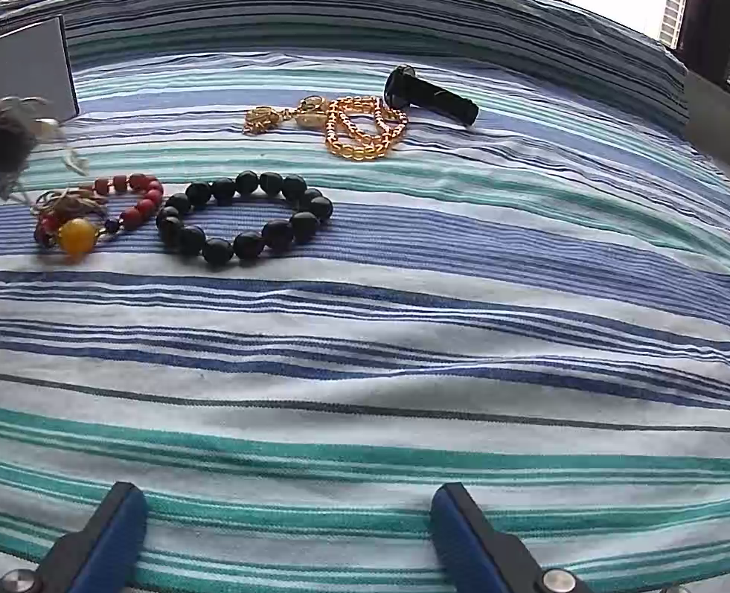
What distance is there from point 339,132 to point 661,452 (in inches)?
10.27

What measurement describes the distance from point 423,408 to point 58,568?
0.108 m

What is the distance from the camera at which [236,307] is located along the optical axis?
6.33 inches

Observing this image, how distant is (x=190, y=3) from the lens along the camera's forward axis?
0.485 meters

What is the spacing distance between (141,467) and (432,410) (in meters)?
0.088

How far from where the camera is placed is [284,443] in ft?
0.399

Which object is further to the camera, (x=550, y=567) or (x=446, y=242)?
(x=446, y=242)

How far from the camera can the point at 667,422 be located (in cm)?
14.5

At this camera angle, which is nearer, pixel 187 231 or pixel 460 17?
pixel 187 231

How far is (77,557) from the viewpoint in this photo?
64 mm

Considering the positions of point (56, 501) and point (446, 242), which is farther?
point (446, 242)

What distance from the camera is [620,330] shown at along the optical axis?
0.179m

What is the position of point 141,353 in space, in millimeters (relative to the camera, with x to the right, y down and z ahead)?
(-74, 18, 138)

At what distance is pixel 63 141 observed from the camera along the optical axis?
278 mm

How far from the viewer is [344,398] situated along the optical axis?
0.136 metres

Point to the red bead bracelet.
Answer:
(129, 199)

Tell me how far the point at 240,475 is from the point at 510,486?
0.252 ft

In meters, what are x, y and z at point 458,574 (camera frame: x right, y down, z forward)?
(0.024, 0.061, 0.087)
